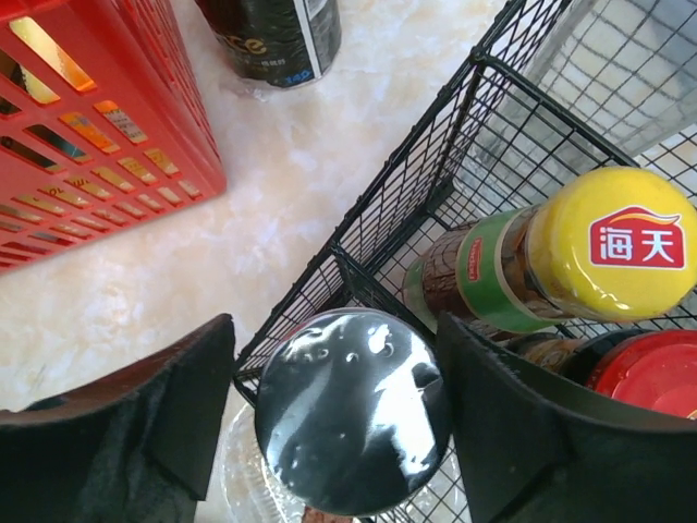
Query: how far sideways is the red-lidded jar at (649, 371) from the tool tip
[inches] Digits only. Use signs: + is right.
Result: +3.9
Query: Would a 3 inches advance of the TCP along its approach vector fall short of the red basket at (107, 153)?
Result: yes
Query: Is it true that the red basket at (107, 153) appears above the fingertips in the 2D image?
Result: yes
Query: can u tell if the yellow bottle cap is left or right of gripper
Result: right
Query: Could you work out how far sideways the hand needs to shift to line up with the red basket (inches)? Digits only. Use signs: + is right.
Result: -4.6
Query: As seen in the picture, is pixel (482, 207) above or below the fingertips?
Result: above
